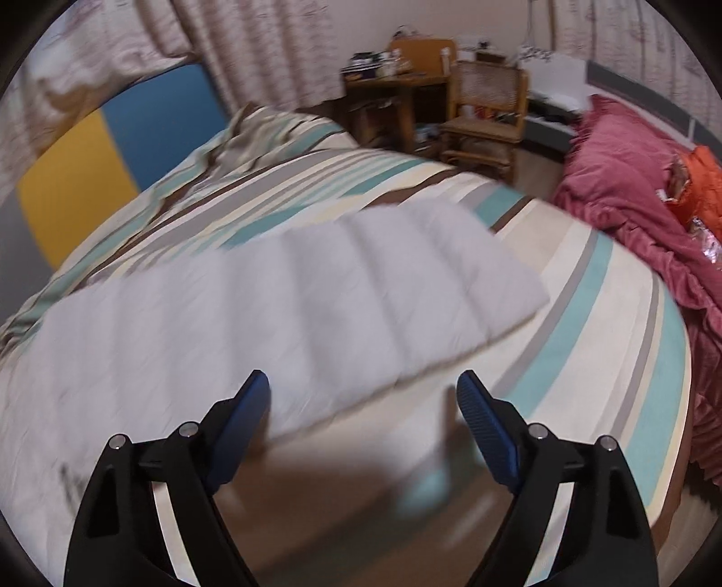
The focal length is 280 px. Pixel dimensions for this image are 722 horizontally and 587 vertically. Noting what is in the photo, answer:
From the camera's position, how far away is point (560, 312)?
157 millimetres

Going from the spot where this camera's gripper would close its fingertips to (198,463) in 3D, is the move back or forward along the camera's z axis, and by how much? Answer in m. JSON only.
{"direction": "back", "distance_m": 0.065}

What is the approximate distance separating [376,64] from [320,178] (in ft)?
4.063

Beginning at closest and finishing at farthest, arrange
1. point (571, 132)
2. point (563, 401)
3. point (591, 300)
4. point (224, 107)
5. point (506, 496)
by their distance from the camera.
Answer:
point (506, 496) → point (563, 401) → point (591, 300) → point (224, 107) → point (571, 132)

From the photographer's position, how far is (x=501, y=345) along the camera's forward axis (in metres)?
0.152

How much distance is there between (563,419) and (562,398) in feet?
0.042

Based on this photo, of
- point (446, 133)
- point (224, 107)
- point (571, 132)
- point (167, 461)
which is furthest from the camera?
point (571, 132)

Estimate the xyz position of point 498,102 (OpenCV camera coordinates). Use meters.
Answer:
(0.691, -1.001, 0.995)

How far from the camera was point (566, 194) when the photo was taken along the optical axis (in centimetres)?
34.3

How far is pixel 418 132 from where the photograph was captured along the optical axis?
1.204 m

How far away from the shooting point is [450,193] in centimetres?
26.1

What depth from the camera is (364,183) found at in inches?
11.64

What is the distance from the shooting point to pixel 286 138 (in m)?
0.546

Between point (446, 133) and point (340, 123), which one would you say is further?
point (340, 123)

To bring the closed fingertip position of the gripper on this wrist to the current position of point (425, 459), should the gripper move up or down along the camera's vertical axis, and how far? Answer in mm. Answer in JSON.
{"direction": "down", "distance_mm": 42}

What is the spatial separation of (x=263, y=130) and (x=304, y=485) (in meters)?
0.740

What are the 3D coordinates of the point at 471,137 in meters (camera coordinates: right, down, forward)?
(0.480, -0.715, 0.981)

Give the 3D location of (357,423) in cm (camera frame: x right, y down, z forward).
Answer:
(-0.2, 6.4, 13.9)

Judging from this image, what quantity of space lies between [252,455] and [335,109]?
150.9 cm

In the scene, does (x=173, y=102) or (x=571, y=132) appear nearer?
(x=173, y=102)

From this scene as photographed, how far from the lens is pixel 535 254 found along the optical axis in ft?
0.634

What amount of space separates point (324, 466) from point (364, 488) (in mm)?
24

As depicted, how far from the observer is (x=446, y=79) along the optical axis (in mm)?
1014

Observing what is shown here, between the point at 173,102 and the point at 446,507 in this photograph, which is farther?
the point at 173,102

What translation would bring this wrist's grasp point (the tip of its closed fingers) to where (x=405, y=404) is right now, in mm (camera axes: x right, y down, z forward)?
(23, 18, 13)

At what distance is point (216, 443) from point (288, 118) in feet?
2.490

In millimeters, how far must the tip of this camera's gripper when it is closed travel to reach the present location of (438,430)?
49
